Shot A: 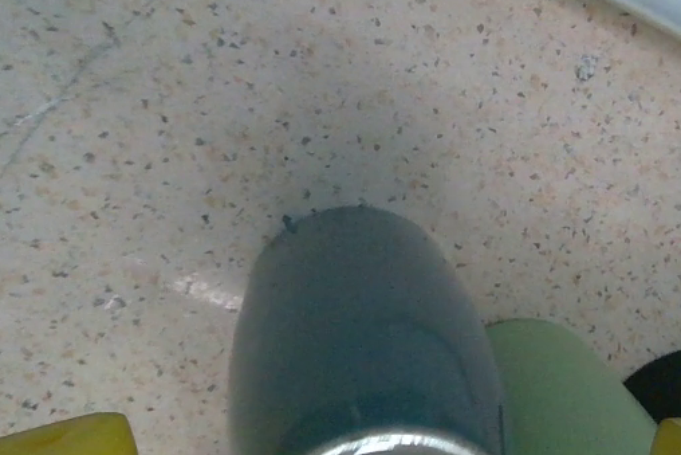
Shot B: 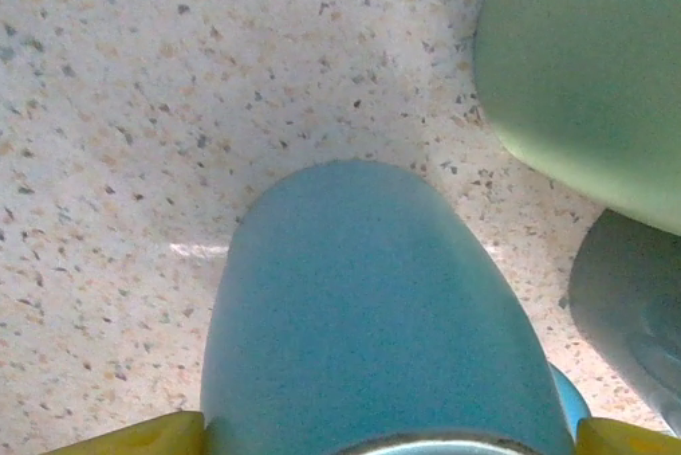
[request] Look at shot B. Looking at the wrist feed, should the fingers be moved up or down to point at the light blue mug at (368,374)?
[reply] Move the hand up.
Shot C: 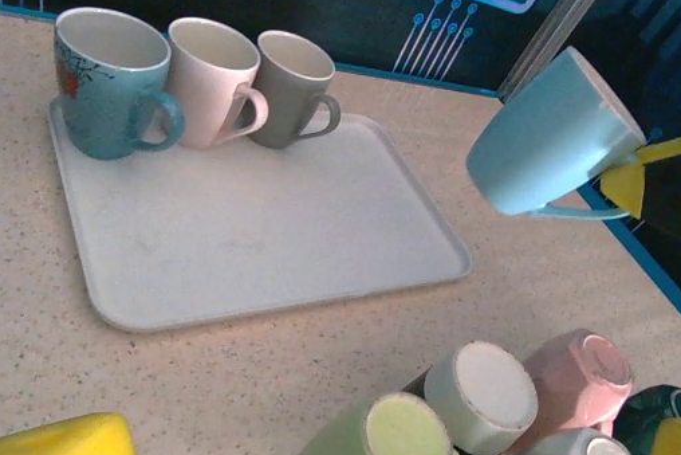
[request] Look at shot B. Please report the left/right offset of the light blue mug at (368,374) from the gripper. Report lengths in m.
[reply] Estimate: 0.003 metres to the left.
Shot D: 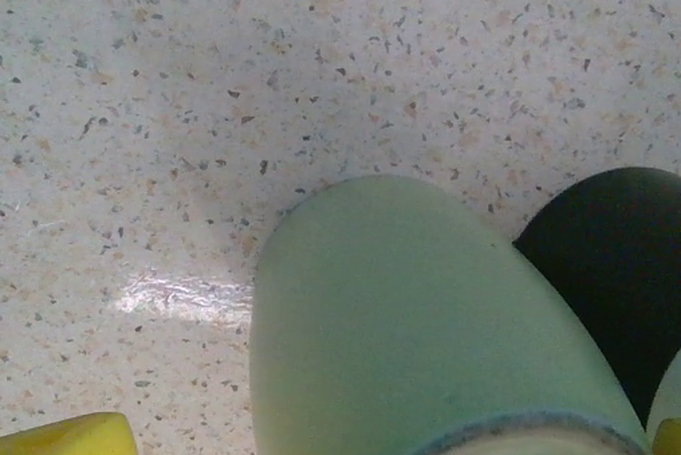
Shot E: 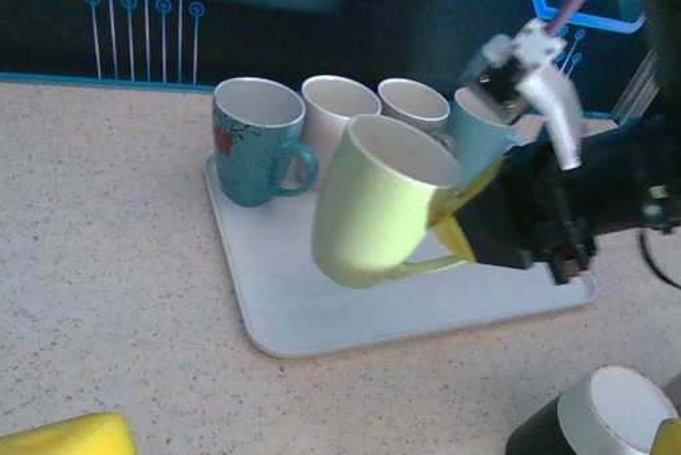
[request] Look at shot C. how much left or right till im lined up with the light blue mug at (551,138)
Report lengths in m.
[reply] 0.103 metres to the right, approximately.
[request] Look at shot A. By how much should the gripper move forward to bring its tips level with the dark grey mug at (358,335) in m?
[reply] 0.026 metres forward.
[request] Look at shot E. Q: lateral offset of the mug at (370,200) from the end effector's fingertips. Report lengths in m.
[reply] About 0.013 metres to the left, I think.
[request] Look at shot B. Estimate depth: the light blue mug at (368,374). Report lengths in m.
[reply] 0.078 metres from the camera.
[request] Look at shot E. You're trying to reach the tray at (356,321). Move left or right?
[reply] Left, as far as I can tell.
